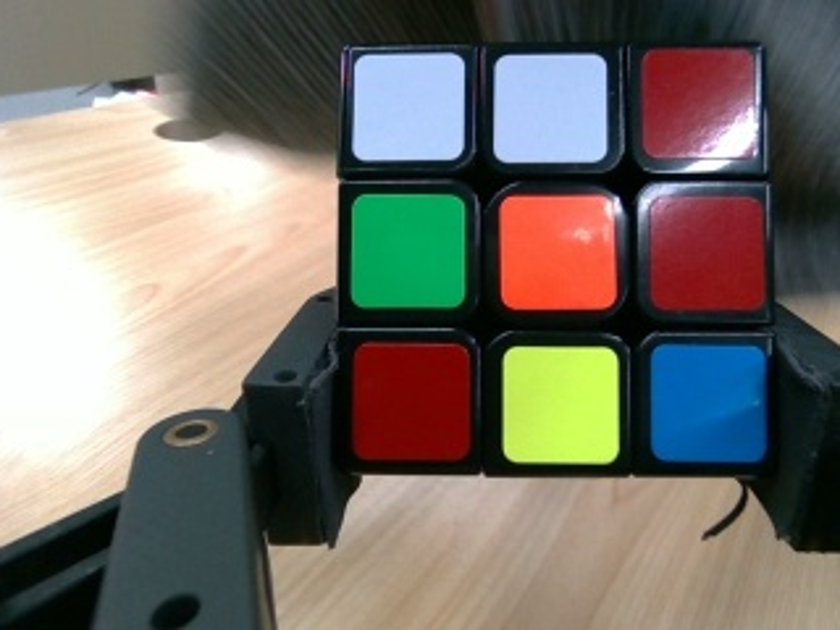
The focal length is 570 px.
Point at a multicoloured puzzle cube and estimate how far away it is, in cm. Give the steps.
Position in the image: (557, 342)
Opposite edges: (339, 259), (770, 259)
Span in pixels = 770 - 339 = 431 px
True span ~ 6.3 cm
Distance from the camera = focal length * true span / span in pixels = 570 * 6.3 / 431 = 8.3 cm
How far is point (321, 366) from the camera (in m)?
0.08
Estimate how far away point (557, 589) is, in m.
0.17
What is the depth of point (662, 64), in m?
0.08
